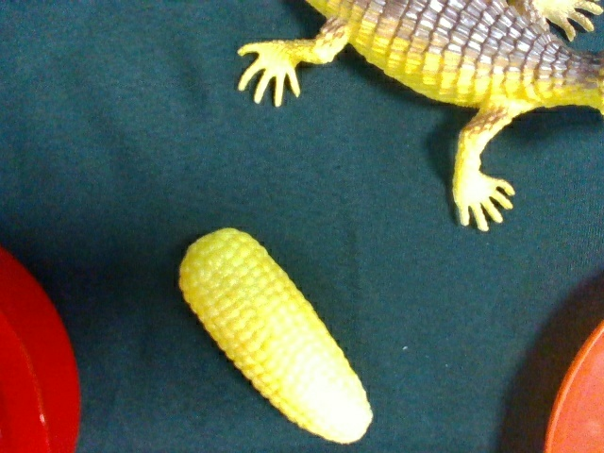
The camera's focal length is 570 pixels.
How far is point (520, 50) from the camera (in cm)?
19.2
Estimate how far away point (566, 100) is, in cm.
19.8
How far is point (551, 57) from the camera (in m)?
0.191
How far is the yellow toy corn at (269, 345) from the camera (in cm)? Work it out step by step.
True span ≈ 3.4 cm
Edges: (240, 369), (315, 310)
Span in pixels = √((315 - 240)² + (369 - 310)²) = 95 px
Depth = focal length × true span / span in pixels = 570 × 3.4 / 95 = 20.4 cm
